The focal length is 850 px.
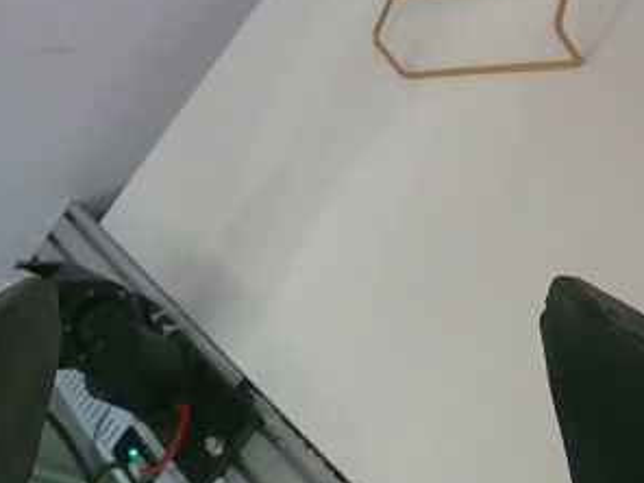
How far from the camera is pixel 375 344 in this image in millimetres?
584

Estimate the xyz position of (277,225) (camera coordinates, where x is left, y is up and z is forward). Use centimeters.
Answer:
(3.7, 1.4, 69.7)

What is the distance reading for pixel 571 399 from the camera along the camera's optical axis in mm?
135

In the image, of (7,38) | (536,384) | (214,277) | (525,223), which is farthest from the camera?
(7,38)

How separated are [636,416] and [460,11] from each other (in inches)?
23.95

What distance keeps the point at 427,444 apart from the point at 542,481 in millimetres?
78

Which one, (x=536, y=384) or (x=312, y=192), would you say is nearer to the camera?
(x=536, y=384)

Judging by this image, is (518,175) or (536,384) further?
(518,175)

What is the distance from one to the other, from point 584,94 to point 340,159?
202 millimetres

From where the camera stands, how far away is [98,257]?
2.732ft

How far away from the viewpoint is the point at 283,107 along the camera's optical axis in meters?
0.763

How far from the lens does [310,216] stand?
2.222 ft

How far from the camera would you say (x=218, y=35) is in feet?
3.032

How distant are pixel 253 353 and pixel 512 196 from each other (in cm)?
22.8

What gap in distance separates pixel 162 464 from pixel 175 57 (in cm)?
45.0

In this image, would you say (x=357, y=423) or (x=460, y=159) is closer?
(x=357, y=423)

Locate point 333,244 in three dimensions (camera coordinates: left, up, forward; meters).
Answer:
(-0.009, -0.002, 0.648)

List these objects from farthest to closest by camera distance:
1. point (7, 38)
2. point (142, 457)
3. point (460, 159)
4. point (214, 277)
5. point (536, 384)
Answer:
point (7, 38), point (214, 277), point (142, 457), point (460, 159), point (536, 384)

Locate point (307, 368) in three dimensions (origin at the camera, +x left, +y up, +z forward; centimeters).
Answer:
(1.0, -9.0, 61.0)

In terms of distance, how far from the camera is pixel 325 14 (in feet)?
2.580

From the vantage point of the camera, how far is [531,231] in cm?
54.6

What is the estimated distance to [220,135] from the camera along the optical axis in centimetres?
80.1

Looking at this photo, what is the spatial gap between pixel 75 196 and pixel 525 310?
0.554m
